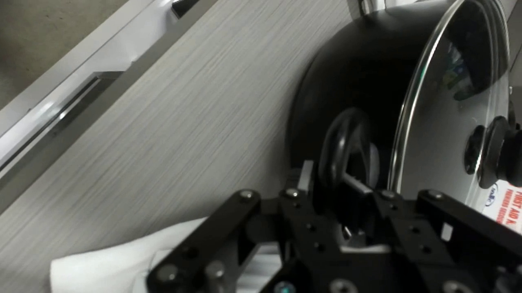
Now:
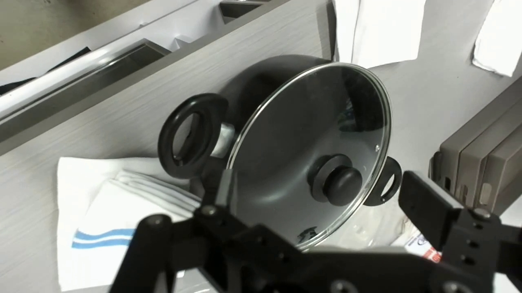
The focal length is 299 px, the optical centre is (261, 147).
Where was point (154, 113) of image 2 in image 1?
[142, 161]
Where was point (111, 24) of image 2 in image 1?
[51, 74]
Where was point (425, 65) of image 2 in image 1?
out of view
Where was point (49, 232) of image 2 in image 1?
out of view
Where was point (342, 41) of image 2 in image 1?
out of view
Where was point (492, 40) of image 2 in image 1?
out of view
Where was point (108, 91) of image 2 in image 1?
[50, 150]
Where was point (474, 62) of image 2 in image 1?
out of view
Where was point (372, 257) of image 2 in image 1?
on the gripper
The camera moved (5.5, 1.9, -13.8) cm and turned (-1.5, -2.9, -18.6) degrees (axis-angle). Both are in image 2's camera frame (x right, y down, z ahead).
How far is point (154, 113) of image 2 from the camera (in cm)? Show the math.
Match in image 1: (142, 161)
Lens distortion: small
With the camera's turn undone = (142, 161) rotated by (1.5, 2.9, 18.6) degrees = (162, 118)
Shift in x = 162 - 154 = 8 px, too small to triangulate
Estimated depth ≈ 33.8 cm
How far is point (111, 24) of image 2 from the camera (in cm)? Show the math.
Match in image 1: (51, 74)
Lens distortion: small
With the camera's turn undone = (51, 74) rotated by (1.5, 2.9, 18.6) degrees = (105, 9)
Shift in y = 9 - 24 = -15 px
Pixels from centre = 9 - 147 = -138 px
Depth = (focal length * move down - pixels from centre * move ahead) / shift = (299 * 1.9 - (-138) * (-13.8)) / (-15) = (568.1 - 1904.4) / (-15) = -1336.3 / (-15) = 89.1 cm
